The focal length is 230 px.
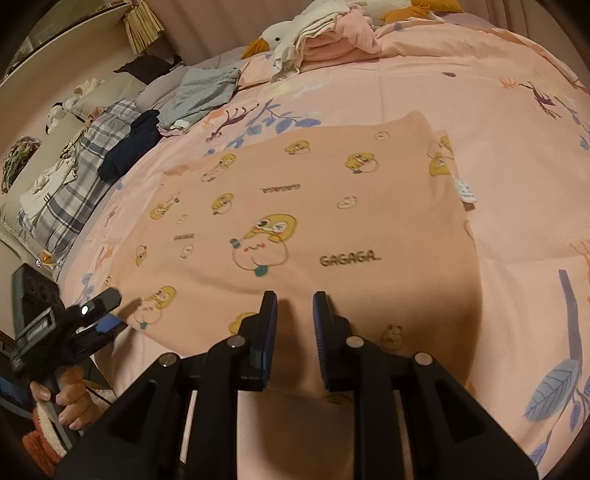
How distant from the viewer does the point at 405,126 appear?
0.167 meters

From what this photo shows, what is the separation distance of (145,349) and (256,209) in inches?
6.46

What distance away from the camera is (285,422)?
0.093m

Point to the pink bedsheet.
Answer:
(479, 92)

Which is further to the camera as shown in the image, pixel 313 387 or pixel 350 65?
pixel 350 65

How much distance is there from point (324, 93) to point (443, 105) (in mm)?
192

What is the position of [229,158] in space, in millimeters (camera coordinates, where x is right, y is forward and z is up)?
(-78, 253, 100)

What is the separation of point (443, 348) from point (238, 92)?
714mm

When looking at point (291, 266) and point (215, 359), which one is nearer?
point (215, 359)

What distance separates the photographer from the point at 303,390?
0.320 ft

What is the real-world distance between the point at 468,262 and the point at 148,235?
300 millimetres

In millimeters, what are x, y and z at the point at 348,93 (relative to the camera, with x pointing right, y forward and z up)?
(81, 281, 222)

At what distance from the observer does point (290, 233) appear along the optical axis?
5.87 inches

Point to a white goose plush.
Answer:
[284, 35]

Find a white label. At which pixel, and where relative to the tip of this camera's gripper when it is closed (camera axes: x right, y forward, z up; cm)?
(467,192), offset (11.7, -0.9, 7.0)

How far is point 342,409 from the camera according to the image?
0.290 feet

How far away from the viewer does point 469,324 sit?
0.078m

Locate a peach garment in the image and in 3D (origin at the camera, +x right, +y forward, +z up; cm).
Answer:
(295, 207), at (0.1, 16.2, 2.4)

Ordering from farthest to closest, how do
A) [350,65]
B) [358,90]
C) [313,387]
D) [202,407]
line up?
[350,65] → [358,90] → [313,387] → [202,407]

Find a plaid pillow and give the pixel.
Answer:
(70, 196)

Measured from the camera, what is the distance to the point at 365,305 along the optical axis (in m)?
0.106

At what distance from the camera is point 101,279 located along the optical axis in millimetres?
262
